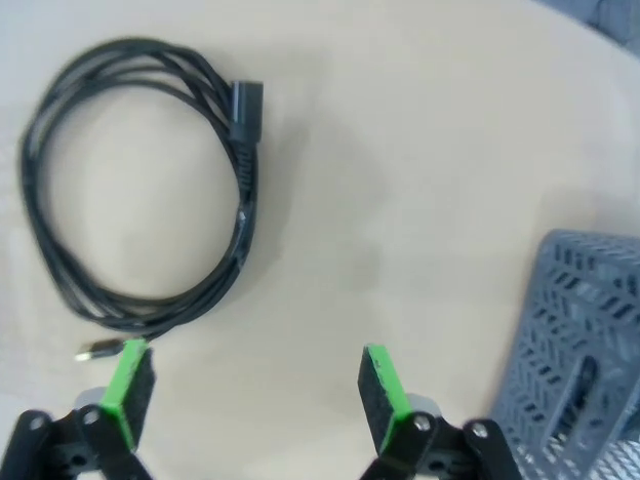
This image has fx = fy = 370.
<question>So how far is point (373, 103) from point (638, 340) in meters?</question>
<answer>0.201m</answer>
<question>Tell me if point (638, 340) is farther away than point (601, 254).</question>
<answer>no</answer>
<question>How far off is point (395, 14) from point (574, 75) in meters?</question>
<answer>0.148m</answer>
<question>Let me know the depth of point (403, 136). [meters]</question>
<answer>0.216m</answer>
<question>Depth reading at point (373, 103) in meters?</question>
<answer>0.208m</answer>
